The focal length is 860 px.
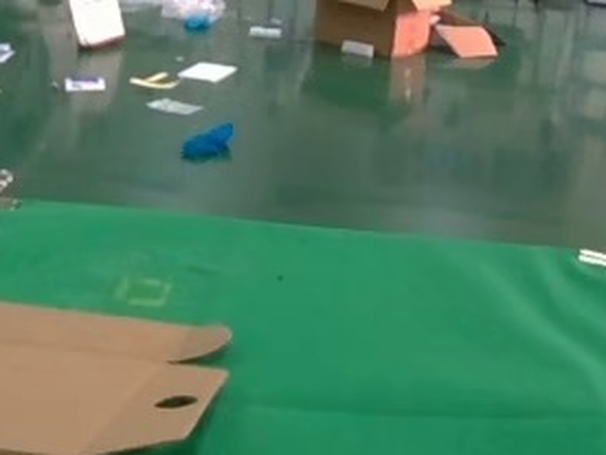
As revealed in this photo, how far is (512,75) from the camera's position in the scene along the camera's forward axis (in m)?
4.090

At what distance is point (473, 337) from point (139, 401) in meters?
0.269

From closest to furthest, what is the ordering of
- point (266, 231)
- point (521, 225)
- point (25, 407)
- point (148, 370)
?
1. point (25, 407)
2. point (148, 370)
3. point (266, 231)
4. point (521, 225)

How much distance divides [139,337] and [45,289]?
107 millimetres

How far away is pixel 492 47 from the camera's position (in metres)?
4.472

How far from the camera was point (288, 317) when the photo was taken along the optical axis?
2.208 ft

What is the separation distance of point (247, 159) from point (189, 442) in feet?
8.182

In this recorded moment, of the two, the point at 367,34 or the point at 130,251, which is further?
the point at 367,34

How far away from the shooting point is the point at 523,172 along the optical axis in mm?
3024

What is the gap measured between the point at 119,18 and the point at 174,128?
133.8cm

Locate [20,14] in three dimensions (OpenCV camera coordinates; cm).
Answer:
(-146.2, -110.9, 444.1)

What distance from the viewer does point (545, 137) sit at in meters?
3.370

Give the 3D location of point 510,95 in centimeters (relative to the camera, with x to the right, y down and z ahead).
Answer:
(93.6, -59.6, 380.8)

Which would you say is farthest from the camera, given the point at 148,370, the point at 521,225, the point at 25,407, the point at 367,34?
the point at 367,34

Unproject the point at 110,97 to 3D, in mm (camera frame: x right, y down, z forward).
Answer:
(-773, -528, 3482)

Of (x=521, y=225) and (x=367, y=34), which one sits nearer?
(x=521, y=225)

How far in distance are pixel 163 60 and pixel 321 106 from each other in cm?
86.7

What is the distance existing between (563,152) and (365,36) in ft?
4.523

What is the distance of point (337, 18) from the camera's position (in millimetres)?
4272

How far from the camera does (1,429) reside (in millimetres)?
458

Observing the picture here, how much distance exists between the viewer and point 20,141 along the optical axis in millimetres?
2960

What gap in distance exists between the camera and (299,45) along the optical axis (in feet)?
14.226

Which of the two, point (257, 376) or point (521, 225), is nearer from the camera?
point (257, 376)
